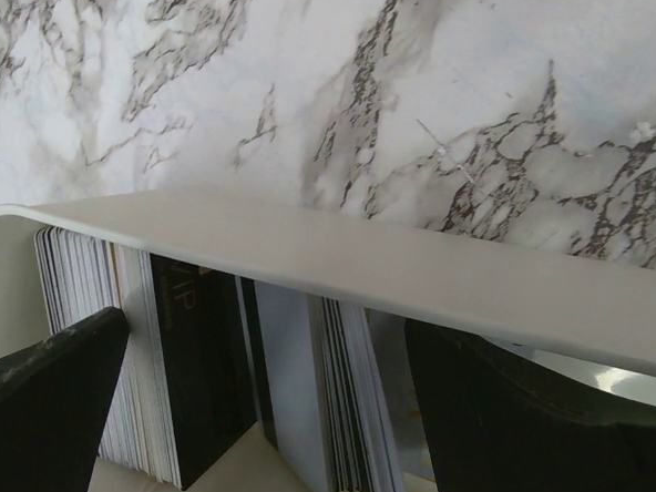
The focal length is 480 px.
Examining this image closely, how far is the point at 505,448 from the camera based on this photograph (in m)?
0.087

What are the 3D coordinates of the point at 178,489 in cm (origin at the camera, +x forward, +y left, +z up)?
(15.1, 4.9, -8.0)

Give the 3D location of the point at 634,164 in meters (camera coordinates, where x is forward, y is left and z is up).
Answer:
(0.140, -0.085, 0.023)

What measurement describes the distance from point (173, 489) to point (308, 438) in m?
0.048

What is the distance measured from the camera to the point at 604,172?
0.470ft

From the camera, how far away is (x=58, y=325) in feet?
0.513

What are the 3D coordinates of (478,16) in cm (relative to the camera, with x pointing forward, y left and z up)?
(14.7, -4.4, 6.8)

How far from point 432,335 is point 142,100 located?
6.01 inches

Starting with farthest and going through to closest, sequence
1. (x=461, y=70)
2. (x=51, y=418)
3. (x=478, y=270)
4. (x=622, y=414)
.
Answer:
(x=461, y=70)
(x=478, y=270)
(x=51, y=418)
(x=622, y=414)

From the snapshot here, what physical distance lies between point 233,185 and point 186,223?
0.182ft

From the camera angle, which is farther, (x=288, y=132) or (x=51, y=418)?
(x=288, y=132)

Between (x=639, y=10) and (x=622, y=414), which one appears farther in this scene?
(x=639, y=10)

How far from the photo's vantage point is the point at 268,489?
0.522 feet

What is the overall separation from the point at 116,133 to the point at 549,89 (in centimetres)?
16.9

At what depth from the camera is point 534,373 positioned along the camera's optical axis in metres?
0.094

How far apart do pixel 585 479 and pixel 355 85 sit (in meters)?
0.133

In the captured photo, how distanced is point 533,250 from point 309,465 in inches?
3.93

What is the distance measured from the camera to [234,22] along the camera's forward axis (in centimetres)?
17.6

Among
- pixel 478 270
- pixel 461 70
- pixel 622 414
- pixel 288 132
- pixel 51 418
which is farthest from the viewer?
pixel 288 132

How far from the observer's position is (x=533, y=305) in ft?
0.340

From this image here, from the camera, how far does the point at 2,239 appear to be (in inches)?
5.65

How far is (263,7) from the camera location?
17.1 cm

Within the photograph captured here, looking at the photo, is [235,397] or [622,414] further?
[235,397]
